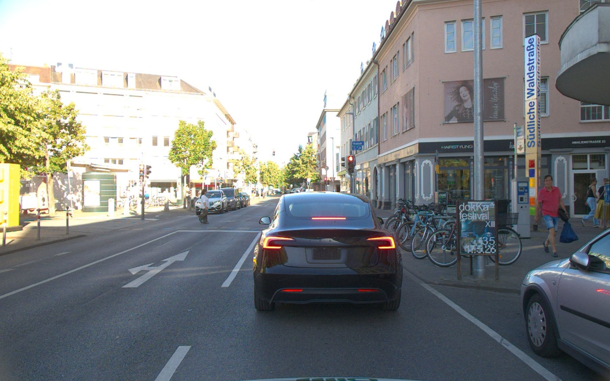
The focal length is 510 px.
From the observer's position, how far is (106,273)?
31.3ft

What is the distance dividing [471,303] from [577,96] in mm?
8895

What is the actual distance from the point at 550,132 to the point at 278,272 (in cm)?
2347

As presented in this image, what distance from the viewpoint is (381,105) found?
1523 inches

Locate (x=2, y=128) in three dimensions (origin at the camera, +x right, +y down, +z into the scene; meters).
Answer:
(-11.31, -2.07, 18.85)

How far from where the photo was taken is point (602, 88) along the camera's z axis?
12207 mm

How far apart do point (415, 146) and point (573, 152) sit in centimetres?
776

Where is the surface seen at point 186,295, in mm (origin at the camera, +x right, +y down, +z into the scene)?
(-1786, 1493, 7453)

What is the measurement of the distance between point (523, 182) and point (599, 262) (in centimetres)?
1145

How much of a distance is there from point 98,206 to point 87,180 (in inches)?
75.0

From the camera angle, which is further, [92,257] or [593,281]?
[92,257]

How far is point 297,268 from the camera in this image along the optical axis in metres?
5.85

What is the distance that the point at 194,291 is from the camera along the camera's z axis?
775 centimetres

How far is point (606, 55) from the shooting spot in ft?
29.7

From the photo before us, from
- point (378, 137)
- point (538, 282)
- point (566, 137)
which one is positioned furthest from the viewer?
point (378, 137)

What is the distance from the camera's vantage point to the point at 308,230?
5689 mm

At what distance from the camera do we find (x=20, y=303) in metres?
7.21

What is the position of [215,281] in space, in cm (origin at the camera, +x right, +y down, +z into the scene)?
(-157, 149, 848)

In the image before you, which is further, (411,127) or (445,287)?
(411,127)

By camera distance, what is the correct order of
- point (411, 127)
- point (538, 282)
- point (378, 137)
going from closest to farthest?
point (538, 282) < point (411, 127) < point (378, 137)

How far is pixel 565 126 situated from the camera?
82.6ft

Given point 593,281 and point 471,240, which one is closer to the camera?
point 593,281

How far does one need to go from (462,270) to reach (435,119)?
19672mm
